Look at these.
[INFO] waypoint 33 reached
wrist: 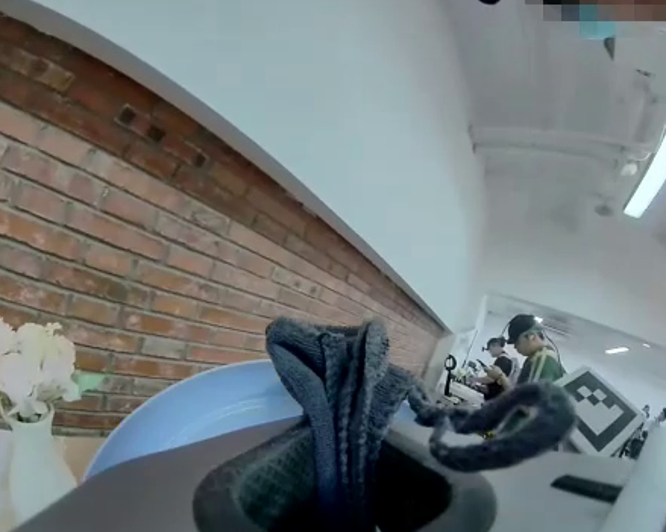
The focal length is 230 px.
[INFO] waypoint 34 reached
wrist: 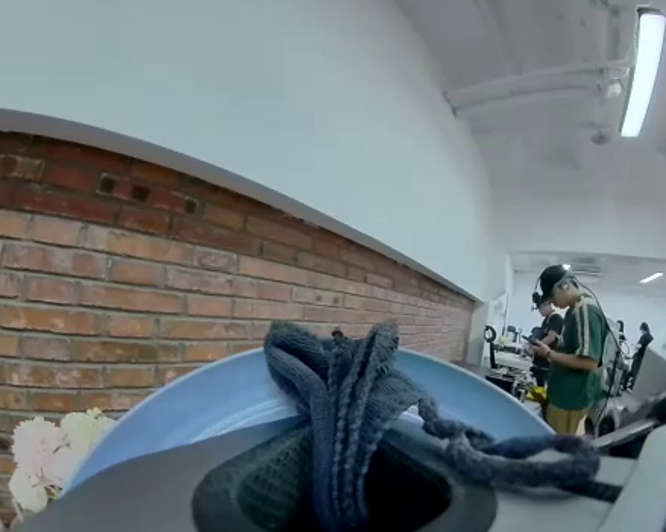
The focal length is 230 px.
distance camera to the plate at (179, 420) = 94mm
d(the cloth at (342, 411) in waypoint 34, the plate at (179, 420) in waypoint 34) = 94mm
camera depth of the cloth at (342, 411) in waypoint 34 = 77mm
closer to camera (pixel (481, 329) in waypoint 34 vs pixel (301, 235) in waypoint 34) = pixel (301, 235) in waypoint 34
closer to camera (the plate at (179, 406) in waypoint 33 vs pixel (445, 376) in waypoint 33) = the plate at (179, 406) in waypoint 33
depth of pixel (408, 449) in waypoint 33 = 60mm
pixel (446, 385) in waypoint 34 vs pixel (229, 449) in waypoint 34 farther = pixel (446, 385) in waypoint 34
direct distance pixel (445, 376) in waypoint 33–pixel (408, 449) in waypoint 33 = 2743mm
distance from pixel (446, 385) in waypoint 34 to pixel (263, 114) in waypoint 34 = 622mm
